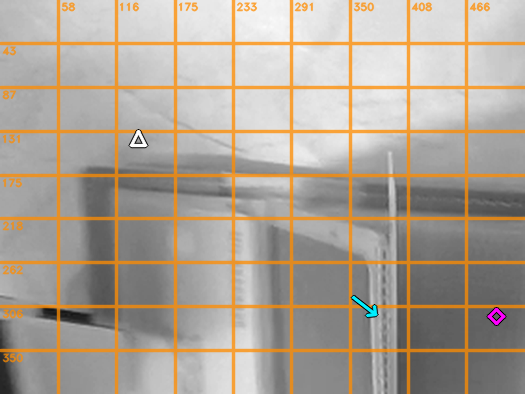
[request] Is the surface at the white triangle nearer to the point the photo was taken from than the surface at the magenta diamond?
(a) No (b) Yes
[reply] (a)
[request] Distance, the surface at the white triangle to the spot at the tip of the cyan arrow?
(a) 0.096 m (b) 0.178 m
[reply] (a)
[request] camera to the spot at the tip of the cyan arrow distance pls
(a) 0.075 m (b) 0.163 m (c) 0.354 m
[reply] (b)
